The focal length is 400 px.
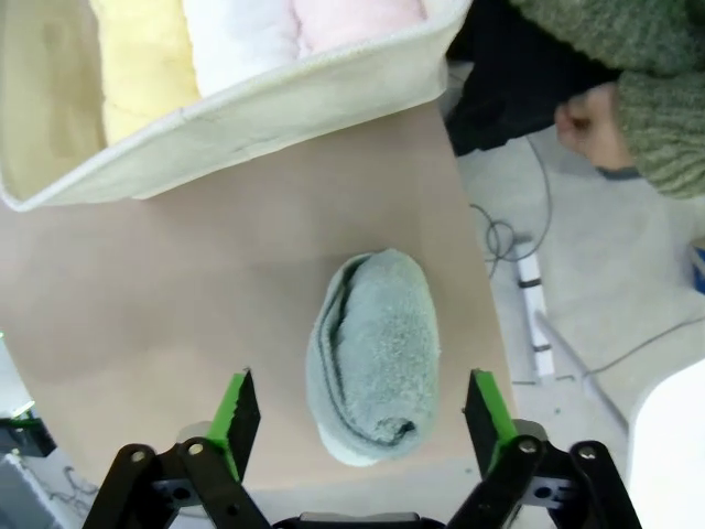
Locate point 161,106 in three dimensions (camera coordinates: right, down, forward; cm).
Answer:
(-11.8, -10.3, 21.3)

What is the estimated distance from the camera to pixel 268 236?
0.31 meters

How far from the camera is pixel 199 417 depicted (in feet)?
1.20

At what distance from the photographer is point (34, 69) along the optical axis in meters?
0.20

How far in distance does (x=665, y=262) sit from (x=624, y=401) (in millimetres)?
557

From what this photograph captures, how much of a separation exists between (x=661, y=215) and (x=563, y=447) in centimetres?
94.5

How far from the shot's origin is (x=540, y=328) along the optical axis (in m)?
1.15

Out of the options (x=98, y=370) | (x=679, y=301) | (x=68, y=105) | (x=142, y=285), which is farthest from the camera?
(x=679, y=301)

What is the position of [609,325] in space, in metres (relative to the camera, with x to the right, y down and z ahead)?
(0.896, 0.181, 1.191)

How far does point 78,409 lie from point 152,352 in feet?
0.59

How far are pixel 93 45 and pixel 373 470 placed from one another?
1.539ft

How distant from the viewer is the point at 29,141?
0.20 meters

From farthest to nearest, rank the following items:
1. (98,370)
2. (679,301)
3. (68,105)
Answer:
(679,301) → (98,370) → (68,105)

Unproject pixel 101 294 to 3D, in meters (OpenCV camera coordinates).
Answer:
(-0.252, 0.021, 0.347)

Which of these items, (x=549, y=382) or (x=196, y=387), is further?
(x=549, y=382)

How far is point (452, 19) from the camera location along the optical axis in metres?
0.13

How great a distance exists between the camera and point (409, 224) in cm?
29.2

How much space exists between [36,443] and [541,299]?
183.2 centimetres

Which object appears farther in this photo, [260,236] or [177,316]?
[177,316]

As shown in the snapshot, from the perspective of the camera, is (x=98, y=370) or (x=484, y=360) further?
(x=98, y=370)

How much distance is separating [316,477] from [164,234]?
0.28m

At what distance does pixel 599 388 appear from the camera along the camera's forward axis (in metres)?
0.71

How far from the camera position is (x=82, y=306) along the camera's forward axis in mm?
355
